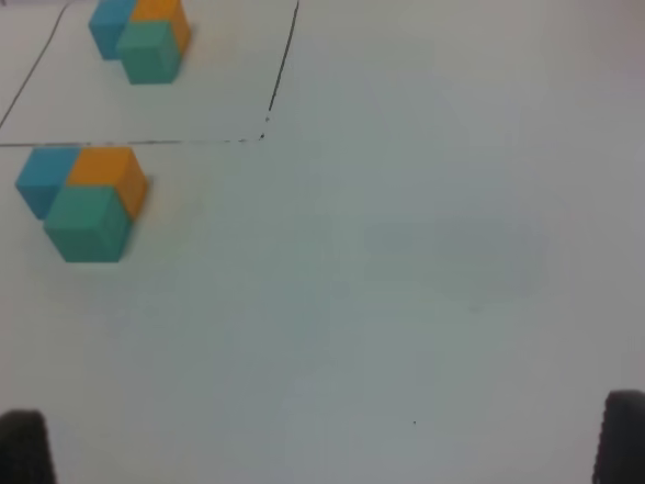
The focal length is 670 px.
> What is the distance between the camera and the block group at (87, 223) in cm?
45.7 centimeters
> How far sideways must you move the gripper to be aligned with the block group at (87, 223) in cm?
13.5 centimeters left
